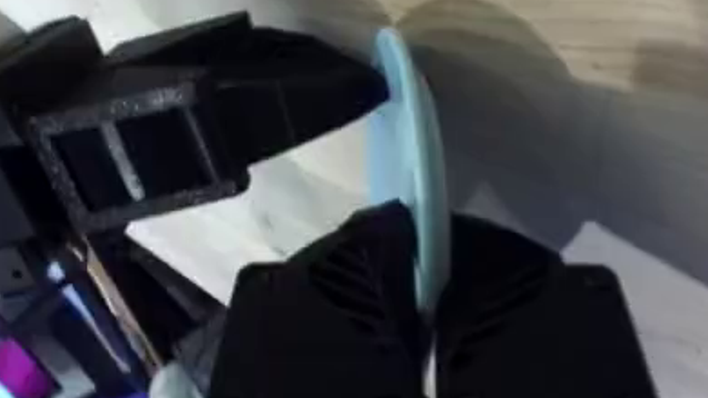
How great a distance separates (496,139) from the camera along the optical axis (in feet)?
0.70

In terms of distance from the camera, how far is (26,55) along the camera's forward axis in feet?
0.67

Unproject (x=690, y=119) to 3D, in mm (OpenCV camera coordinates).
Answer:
(84, -20, 157)

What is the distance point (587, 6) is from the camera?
6.30 inches

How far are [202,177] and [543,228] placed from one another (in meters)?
0.11

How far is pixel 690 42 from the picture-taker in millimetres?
145

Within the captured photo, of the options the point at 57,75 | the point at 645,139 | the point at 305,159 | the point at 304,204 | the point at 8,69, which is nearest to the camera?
the point at 645,139

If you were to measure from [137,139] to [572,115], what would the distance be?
0.12 meters

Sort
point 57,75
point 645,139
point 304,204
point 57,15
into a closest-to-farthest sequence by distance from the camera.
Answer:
point 645,139 < point 57,75 < point 304,204 < point 57,15

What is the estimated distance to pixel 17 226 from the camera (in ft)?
0.65

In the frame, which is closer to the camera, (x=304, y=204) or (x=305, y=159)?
(x=305, y=159)

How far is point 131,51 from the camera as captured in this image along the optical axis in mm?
244

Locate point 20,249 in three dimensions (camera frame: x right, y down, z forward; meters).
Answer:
(-0.095, 0.014, 0.203)

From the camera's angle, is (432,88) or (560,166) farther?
(432,88)

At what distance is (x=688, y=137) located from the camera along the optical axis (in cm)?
16.0

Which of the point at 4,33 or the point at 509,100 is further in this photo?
the point at 4,33

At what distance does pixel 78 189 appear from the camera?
7.94 inches

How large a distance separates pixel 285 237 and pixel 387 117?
0.605 feet

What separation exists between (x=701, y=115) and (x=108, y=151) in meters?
0.16

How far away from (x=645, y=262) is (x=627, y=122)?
0.05 m

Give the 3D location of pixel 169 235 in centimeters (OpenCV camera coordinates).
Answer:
(-15.6, 3.1, 59.0)

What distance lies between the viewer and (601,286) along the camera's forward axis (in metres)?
0.14

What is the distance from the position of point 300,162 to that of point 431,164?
16.6cm
